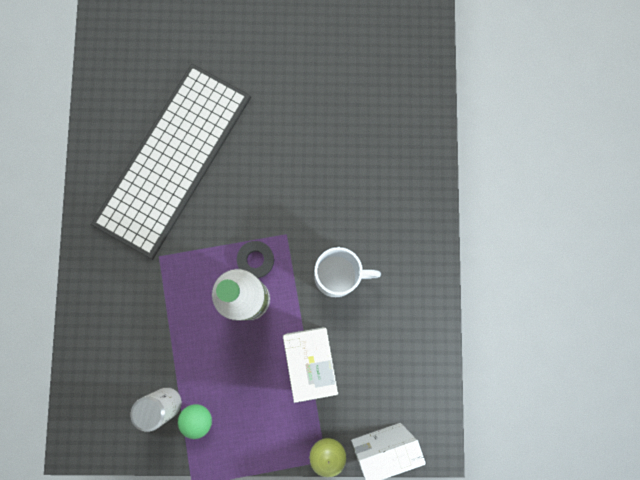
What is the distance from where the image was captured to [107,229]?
1083mm

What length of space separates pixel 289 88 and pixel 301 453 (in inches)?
26.57

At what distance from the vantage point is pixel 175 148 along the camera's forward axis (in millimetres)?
1106

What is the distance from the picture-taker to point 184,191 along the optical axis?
1.093 meters

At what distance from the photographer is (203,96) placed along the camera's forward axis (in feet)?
3.679

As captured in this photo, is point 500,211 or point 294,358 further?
point 500,211

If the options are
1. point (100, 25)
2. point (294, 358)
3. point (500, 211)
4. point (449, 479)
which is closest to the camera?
point (294, 358)

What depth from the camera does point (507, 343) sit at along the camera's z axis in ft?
6.020

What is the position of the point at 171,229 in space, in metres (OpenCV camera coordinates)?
(-0.274, -0.019, 1.098)

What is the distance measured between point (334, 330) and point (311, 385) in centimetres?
18.4

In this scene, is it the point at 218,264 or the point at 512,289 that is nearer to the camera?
the point at 218,264

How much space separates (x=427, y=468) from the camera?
105.2 cm

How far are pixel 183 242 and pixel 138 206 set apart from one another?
0.341 feet

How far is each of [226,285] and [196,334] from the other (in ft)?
1.058

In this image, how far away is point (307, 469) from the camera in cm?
104.7

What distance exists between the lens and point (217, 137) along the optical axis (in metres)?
1.111

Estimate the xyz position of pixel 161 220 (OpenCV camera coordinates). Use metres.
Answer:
(-0.289, -0.036, 1.084)

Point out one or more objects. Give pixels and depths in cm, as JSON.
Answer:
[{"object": "keyboard", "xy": [171, 161], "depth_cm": 110.0}, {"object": "box", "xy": [310, 364], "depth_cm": 91.5}]
